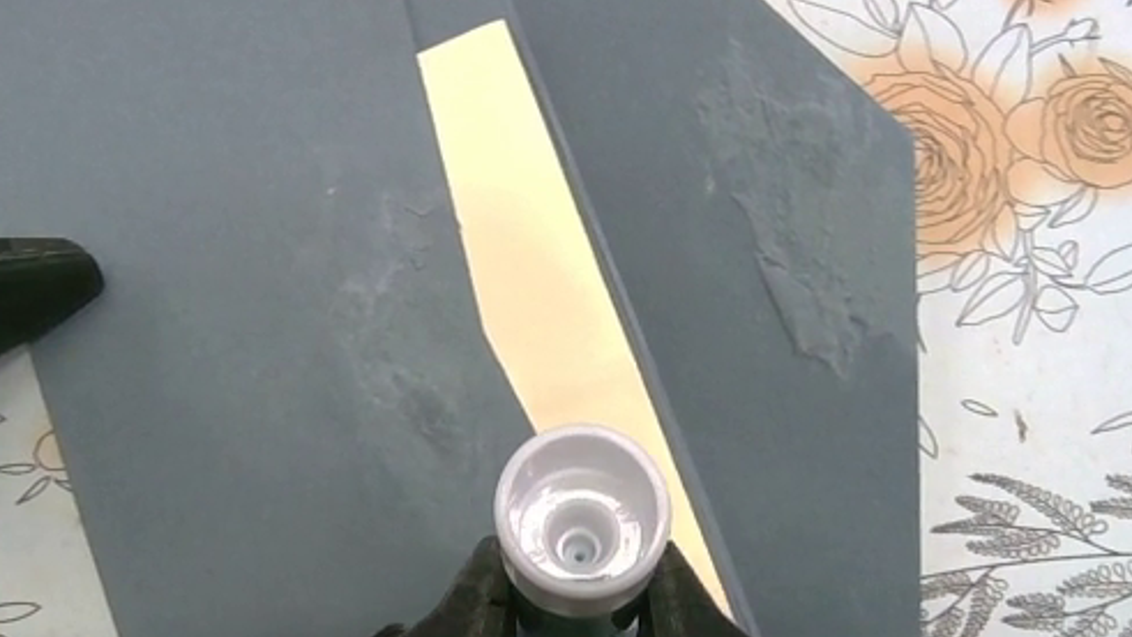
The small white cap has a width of 0.7 inches.
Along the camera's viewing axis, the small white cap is 4.0 inches out.
